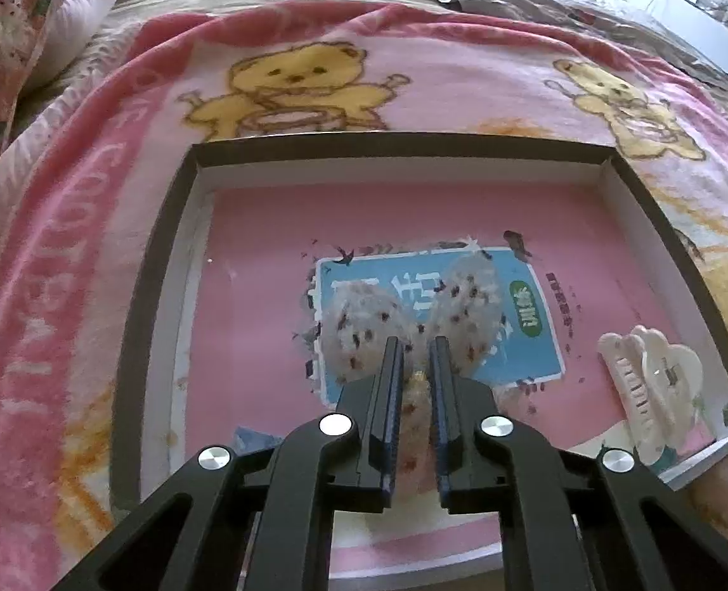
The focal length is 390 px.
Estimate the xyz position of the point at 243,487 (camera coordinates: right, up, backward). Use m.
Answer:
(-0.026, -0.039, -0.070)

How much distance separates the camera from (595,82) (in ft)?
1.196

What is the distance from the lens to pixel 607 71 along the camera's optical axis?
39.3 cm

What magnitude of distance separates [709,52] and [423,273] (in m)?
1.783

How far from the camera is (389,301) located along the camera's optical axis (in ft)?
0.497

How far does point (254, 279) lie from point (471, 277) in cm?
11.4

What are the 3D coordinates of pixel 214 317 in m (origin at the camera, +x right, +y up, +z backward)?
(-0.078, -0.013, -0.194)

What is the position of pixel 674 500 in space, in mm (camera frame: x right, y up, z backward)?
(54, -40, -47)

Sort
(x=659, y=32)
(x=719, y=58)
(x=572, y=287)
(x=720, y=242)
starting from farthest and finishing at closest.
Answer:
(x=719, y=58)
(x=659, y=32)
(x=720, y=242)
(x=572, y=287)

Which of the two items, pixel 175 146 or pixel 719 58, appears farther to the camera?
pixel 719 58

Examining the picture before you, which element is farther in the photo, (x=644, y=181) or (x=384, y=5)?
(x=384, y=5)

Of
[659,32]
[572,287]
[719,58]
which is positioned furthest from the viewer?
[719,58]

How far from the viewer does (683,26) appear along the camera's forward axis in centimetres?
93.8

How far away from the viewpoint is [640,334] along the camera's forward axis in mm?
163

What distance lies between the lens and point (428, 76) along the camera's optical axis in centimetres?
33.0

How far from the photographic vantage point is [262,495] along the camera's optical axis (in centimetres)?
7.2

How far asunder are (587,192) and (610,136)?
11.8 centimetres

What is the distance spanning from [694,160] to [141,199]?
1.738 ft

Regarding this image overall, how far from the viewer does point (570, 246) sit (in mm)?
225

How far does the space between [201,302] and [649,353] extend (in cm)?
22.9

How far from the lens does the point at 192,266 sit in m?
0.206

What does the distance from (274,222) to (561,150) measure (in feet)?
0.661

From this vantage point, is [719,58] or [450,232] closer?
[450,232]
